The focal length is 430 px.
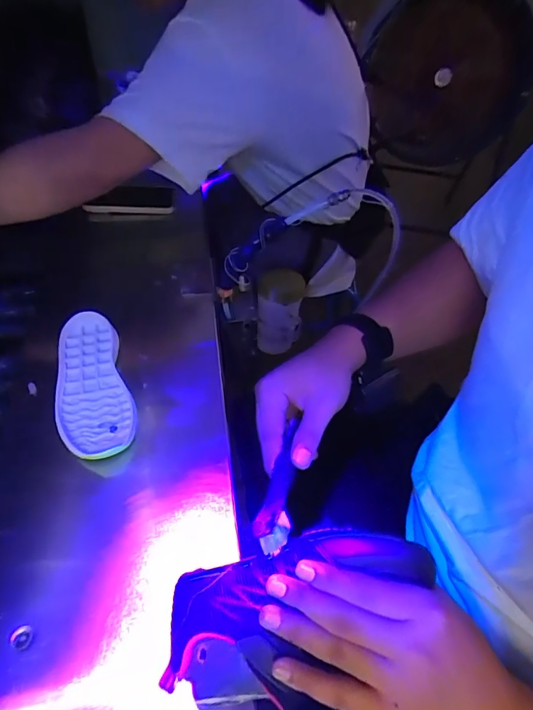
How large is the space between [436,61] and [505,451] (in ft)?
5.304

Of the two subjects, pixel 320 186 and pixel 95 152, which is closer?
pixel 95 152

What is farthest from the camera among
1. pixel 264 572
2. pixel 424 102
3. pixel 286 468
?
pixel 424 102

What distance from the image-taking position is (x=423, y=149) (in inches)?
62.28

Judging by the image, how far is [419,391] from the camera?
64.7 cm

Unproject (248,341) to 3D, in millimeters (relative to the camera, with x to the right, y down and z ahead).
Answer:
(-29, -22, 705)

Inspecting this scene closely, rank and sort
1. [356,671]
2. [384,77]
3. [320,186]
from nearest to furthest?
[356,671], [320,186], [384,77]

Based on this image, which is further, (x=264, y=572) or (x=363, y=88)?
(x=363, y=88)

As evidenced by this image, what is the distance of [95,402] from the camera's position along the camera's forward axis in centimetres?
49.1

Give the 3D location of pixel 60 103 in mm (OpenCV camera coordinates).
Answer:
(-499, -609, 1051)

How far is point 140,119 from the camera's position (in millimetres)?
524

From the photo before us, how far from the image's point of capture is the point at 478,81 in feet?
5.147

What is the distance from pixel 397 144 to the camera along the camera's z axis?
151.3 cm

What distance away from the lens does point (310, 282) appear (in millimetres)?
902

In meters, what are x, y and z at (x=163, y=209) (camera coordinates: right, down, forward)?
(-0.181, -0.255, 0.760)

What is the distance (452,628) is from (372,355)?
0.245 meters

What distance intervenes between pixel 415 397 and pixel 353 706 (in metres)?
0.450

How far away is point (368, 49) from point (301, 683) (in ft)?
5.710

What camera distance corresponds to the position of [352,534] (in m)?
0.302

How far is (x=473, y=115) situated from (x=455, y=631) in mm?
1829

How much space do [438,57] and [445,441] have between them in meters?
1.564

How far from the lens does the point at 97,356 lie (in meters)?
0.527
